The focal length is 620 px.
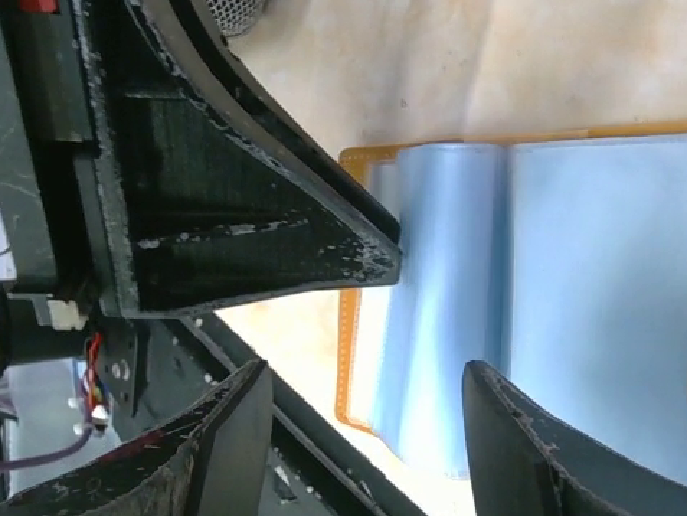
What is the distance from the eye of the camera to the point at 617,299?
147 mm

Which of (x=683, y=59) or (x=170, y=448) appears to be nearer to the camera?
(x=170, y=448)

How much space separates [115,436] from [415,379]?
0.362 m

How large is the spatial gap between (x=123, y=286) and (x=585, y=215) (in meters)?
0.122

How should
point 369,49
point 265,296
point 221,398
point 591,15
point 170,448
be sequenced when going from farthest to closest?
point 369,49
point 265,296
point 591,15
point 221,398
point 170,448

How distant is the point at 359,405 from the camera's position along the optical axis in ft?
0.790

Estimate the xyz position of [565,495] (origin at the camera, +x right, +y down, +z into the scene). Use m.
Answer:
(0.027, 0.029, 0.072)

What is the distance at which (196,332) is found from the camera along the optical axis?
1.212 feet

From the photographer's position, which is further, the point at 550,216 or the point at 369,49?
the point at 369,49

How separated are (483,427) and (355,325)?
11.3 cm

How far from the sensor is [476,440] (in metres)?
0.129

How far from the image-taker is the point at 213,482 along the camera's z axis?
0.093 m

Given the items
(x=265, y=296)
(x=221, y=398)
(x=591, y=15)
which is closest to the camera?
(x=221, y=398)

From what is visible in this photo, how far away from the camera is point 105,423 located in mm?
484

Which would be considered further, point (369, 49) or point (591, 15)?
point (369, 49)

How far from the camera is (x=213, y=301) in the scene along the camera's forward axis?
0.183 metres

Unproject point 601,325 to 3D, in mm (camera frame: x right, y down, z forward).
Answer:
(64, 17, 151)

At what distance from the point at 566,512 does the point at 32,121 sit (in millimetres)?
135

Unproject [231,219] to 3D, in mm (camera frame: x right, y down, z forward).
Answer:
(-31, -10, 177)

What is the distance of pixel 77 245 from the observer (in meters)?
0.165

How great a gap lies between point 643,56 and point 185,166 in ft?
0.392

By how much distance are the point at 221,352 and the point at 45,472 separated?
41.2 centimetres

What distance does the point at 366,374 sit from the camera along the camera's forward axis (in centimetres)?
23.5
